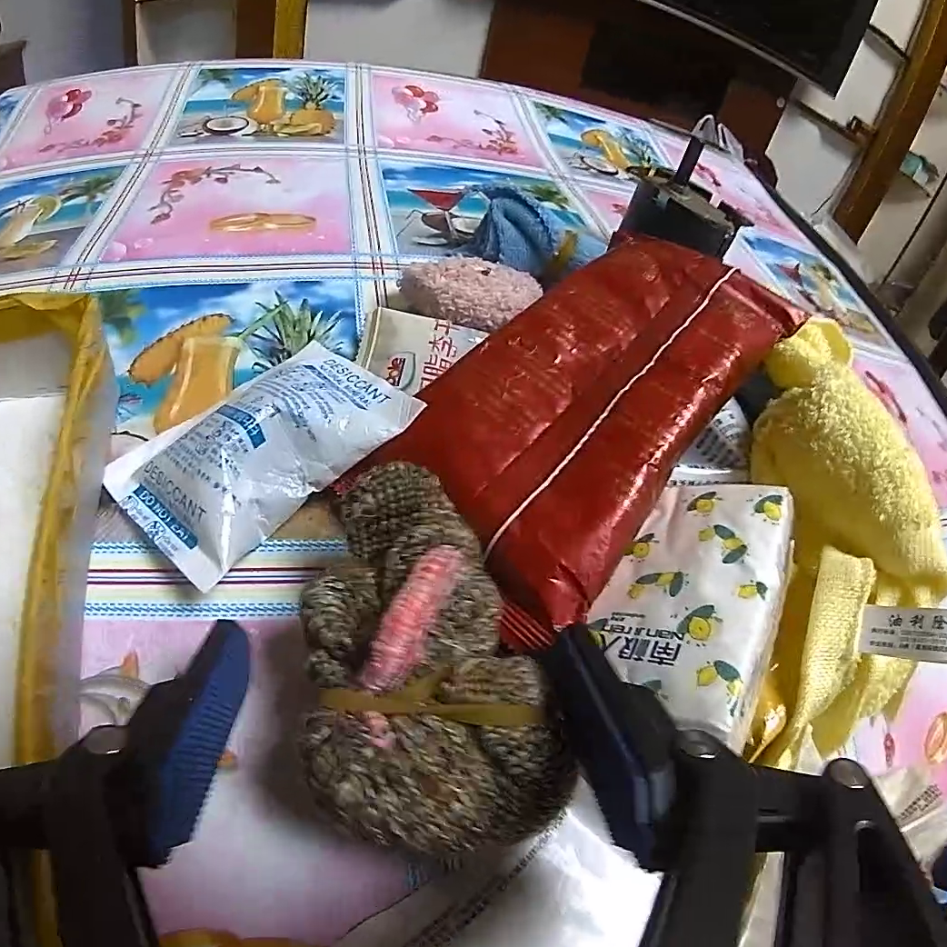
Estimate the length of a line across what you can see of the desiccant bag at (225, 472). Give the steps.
Physical size ≈ 7.8 cm
Opposite edges: (146, 538), (356, 364)
Size in pixels = sqrt((356 - 146)^2 + (538 - 364)^2) = 273 px
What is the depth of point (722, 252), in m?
0.229
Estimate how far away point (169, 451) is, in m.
0.154
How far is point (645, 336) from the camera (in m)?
0.153
